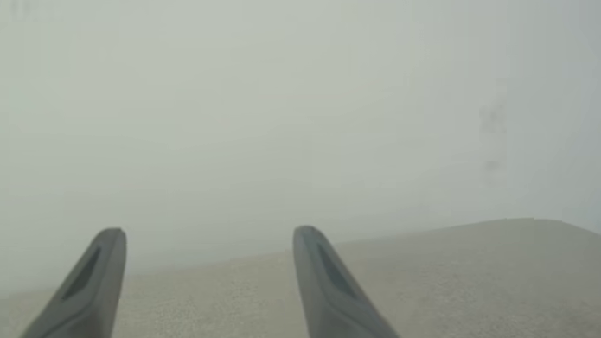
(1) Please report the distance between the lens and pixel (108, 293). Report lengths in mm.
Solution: 79 millimetres or so.
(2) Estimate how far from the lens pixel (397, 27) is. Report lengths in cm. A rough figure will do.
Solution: Pixel (397, 27) sits about 67 centimetres away.
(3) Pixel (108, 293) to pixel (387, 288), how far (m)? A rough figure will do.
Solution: 0.36 metres
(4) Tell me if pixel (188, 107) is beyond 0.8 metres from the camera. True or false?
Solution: false
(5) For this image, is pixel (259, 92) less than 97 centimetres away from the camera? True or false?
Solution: true
